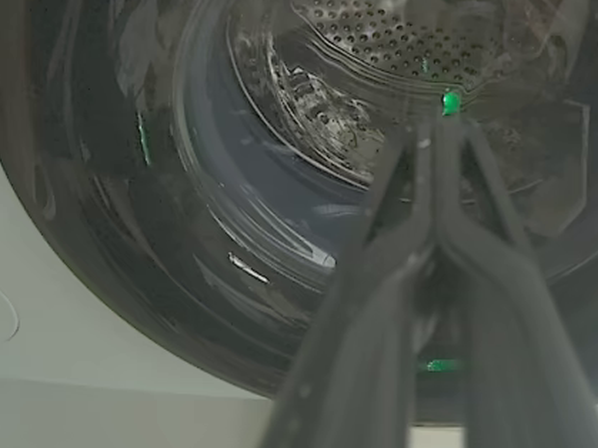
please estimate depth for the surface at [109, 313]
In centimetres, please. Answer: Roughly 63.4 centimetres.
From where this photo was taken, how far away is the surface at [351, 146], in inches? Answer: Roughly 20.4 inches.
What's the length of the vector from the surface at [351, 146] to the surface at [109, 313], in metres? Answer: Roughly 0.254 metres.
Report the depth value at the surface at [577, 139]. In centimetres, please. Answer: Roughly 44.6 centimetres.
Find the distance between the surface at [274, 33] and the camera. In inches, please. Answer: Roughly 18.0 inches.
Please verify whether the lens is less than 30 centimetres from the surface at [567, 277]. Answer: No.
